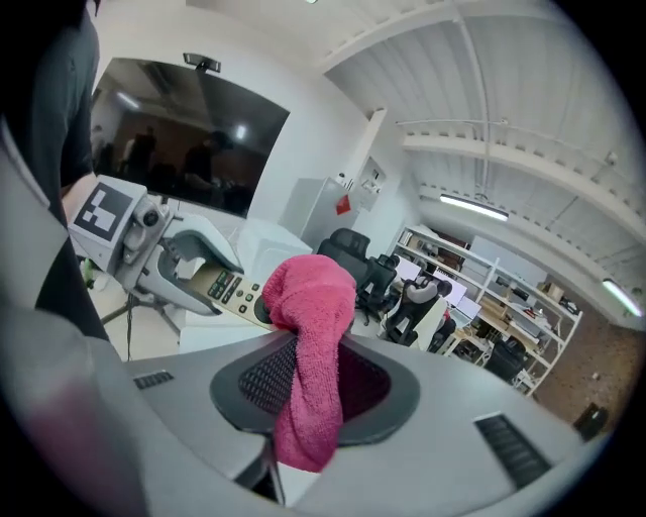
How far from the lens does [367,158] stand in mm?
1618

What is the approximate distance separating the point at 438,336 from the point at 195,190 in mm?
2413

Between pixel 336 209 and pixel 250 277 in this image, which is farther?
pixel 336 209

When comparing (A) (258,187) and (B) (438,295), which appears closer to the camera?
(B) (438,295)

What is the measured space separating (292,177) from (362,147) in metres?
0.98

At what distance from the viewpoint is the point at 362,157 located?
63.72 inches

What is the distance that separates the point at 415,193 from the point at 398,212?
70.8cm

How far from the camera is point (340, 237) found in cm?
121.6

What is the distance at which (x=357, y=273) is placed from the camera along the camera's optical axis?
42.72 inches

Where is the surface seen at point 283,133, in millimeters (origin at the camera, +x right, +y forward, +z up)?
(-360, 1257, 1220)

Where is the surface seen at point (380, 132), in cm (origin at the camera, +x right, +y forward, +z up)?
(75.9, 152.1, 154.3)

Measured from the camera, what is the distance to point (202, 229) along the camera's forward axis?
0.17 m

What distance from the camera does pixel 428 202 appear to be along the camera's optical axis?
3.07 m

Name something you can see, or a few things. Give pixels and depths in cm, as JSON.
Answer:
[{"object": "cloth", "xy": [308, 353], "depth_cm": 8.0}, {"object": "remote", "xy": [228, 291], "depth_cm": 15.5}]

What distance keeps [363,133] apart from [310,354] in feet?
7.76

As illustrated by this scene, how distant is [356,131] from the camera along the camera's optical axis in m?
1.60

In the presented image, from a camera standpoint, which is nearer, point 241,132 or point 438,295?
point 241,132

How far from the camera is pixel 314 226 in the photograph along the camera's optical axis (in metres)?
1.28
